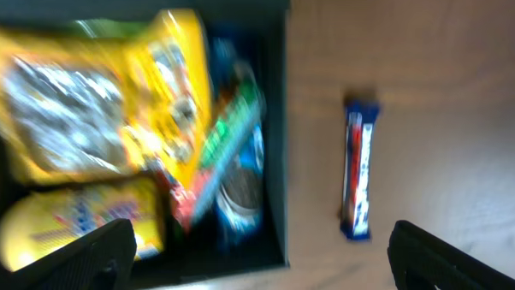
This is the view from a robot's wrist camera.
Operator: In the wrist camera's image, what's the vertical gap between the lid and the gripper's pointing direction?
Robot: up 2.9 in
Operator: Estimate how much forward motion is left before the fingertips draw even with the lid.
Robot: 3.3 in
